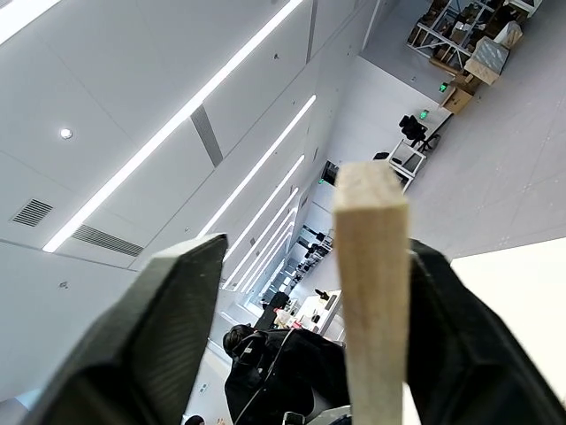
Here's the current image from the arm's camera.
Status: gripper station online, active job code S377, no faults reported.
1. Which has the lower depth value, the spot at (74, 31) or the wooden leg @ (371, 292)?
the wooden leg @ (371, 292)
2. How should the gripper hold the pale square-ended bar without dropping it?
Grip firmly on opposite flat sides.
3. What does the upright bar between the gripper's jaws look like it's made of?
It appears to be made of pale, unfinished wood.
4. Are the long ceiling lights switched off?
No, the long ceiling lights are glowing brightly.
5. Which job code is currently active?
S377
